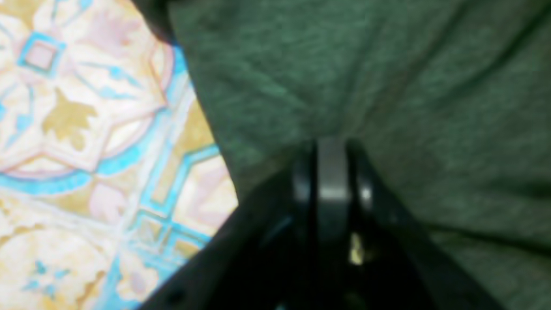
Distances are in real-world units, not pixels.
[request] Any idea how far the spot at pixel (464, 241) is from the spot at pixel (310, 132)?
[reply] 66 mm.
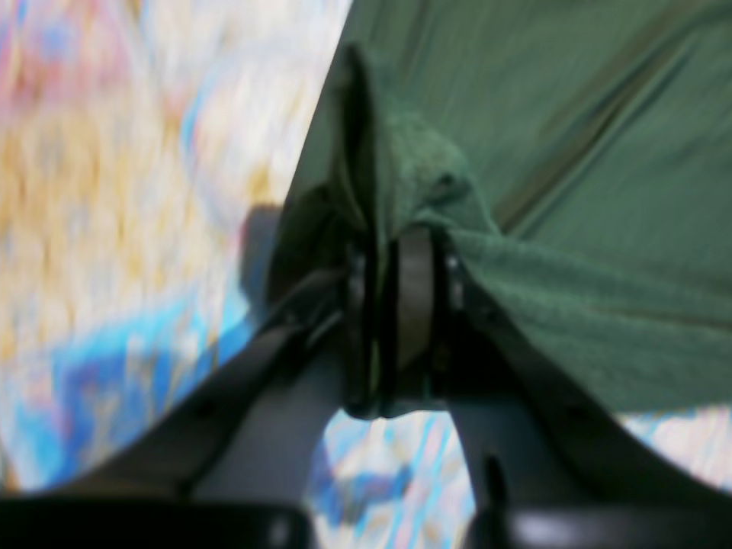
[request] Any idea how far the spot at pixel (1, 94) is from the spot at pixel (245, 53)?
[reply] 107 mm.
